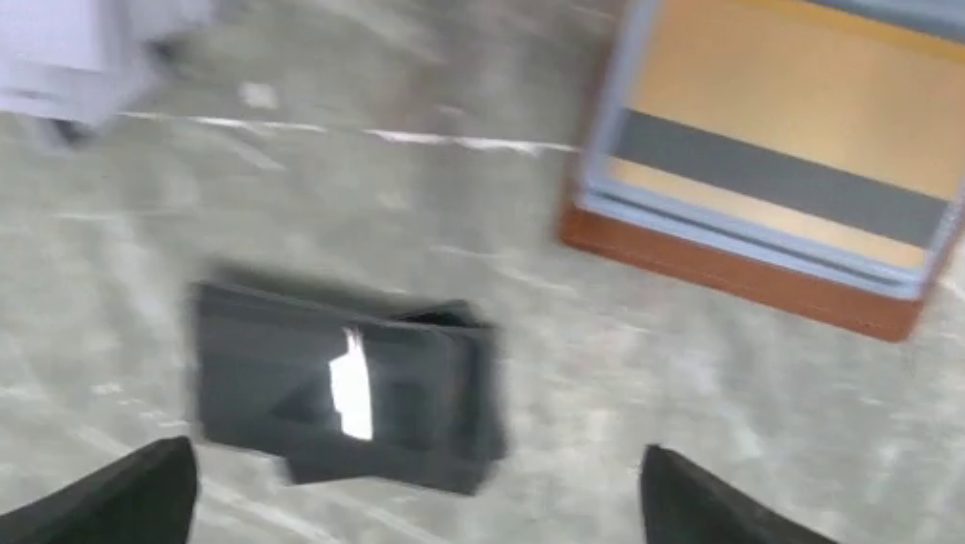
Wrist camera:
Q: What's the fingertip-to-target distance if the target is the card holder at pixel (x=273, y=375)? Roughly is fine.
A: 0.13 meters
Q: What is the distance between the camera and the black pouch at pixel (x=346, y=401)? Roughly is fine.
A: 0.27 meters
Q: Estimate how far the black pouch at pixel (x=346, y=401) sits to the left or right of the gripper tips. Roughly is fine.
A: left 0.03 meters
